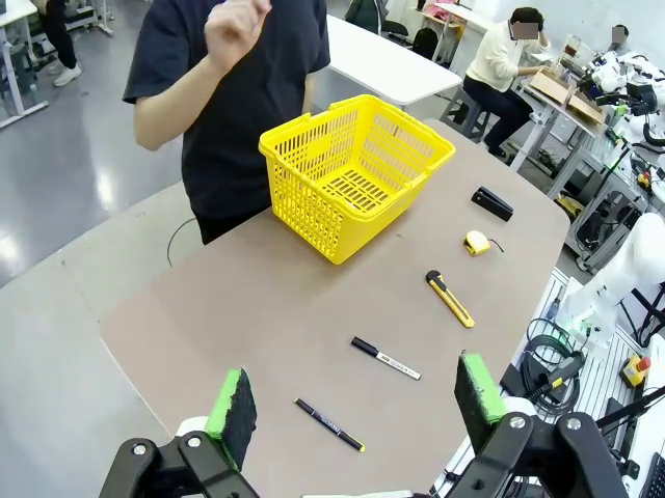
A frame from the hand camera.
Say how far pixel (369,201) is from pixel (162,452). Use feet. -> approx. 2.6 ft
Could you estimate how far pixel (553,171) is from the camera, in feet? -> approx. 9.1 ft
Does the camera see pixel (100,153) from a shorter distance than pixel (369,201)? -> nope
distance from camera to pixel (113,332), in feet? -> approx. 1.8 ft
